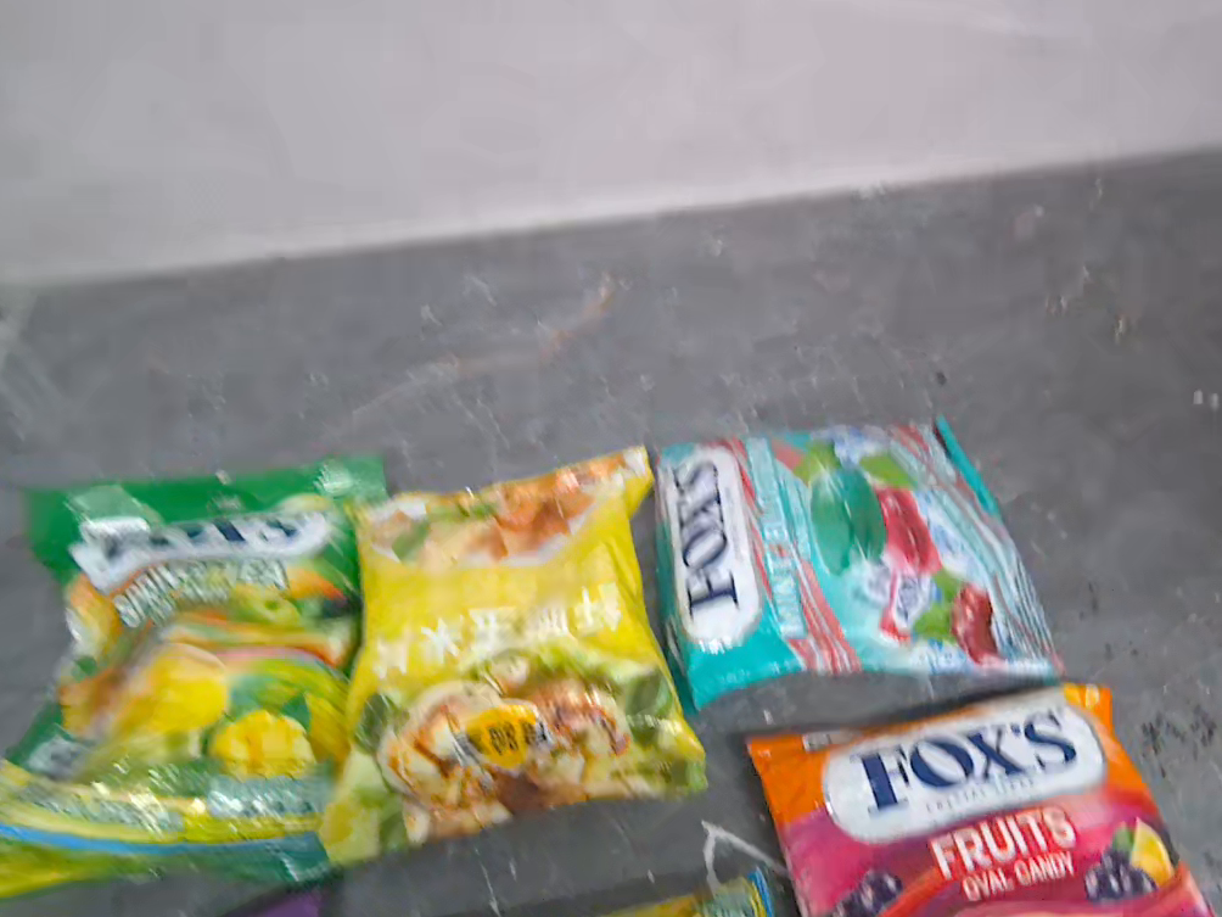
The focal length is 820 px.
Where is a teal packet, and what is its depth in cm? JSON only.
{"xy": [855, 555], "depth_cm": 31.8}
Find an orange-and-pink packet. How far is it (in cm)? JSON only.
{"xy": [982, 902], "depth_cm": 24.4}
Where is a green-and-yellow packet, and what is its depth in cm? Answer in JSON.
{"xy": [185, 677], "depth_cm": 28.4}
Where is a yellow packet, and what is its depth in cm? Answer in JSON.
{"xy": [514, 665], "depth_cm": 27.7}
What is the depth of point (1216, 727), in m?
0.309
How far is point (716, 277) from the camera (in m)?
0.483
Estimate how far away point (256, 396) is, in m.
0.433
